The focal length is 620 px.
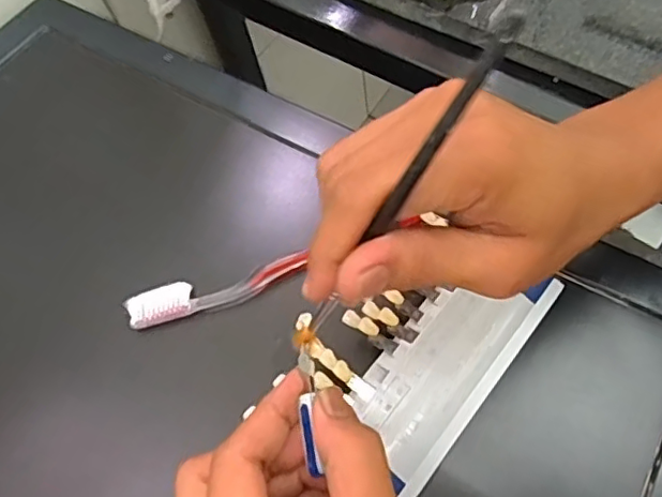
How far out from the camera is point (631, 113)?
0.897 ft

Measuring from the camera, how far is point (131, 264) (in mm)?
594

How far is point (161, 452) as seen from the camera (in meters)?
0.580

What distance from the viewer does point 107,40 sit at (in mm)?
511

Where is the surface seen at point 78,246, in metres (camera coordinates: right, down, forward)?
(-0.215, -0.005, 0.573)

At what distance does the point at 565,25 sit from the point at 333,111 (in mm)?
503

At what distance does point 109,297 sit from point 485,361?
37.2cm

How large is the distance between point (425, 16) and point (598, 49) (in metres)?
0.116

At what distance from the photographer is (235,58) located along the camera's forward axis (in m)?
0.804

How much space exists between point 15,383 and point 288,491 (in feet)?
1.150

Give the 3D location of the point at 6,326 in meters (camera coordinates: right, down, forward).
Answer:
(-0.259, 0.059, 0.550)

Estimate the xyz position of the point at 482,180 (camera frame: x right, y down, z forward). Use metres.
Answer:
(0.053, -0.024, 0.209)

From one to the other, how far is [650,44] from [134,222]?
17.91 inches

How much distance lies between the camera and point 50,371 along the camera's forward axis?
0.562 meters

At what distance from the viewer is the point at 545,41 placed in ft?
1.216

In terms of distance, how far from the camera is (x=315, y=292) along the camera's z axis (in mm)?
241

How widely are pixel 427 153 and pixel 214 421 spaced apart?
18.62 inches

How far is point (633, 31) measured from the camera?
36.6cm
